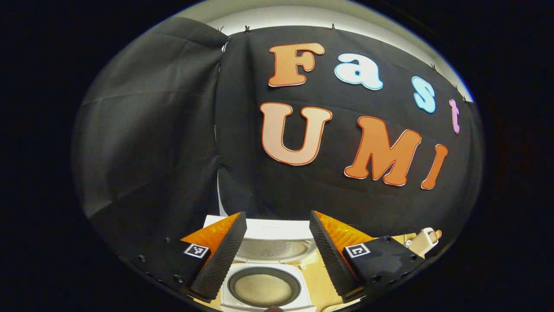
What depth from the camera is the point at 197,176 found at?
0.689 m

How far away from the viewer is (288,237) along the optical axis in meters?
0.192

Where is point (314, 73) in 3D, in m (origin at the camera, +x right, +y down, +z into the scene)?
(0.182, -0.457, 0.524)

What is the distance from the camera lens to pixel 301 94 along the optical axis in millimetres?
576

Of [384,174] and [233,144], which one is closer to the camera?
[384,174]

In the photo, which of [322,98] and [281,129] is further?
[281,129]

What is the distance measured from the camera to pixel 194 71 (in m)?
0.483

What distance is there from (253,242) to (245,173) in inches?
24.55

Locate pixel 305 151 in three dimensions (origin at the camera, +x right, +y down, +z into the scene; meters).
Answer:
(0.136, -0.036, 0.630)

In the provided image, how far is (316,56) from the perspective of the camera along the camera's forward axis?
491 mm

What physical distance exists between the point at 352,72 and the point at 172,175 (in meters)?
1.005

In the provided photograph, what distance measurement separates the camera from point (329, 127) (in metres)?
0.558

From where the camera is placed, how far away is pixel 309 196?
63.8cm

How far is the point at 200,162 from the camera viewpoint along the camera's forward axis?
27.28 inches

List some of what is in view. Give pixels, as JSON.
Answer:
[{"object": "white rice cooker", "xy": [264, 298]}, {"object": "toaster", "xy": [422, 243]}]

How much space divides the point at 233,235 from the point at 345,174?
574 mm

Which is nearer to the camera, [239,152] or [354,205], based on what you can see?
[354,205]

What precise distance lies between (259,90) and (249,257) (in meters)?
0.819
